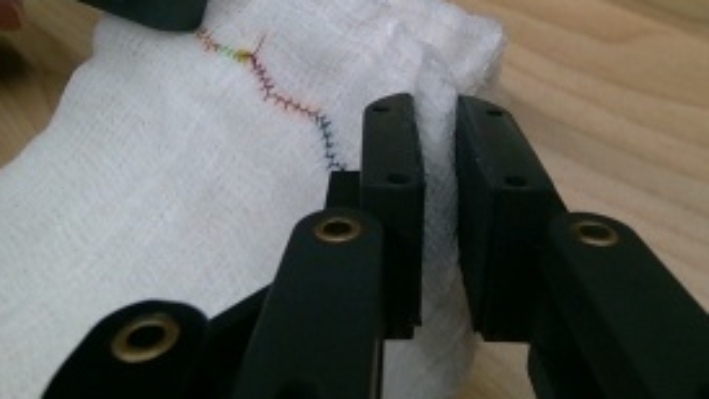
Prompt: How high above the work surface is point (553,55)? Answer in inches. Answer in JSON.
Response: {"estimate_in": 0}

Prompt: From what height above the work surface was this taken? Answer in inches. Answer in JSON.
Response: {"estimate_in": 5}

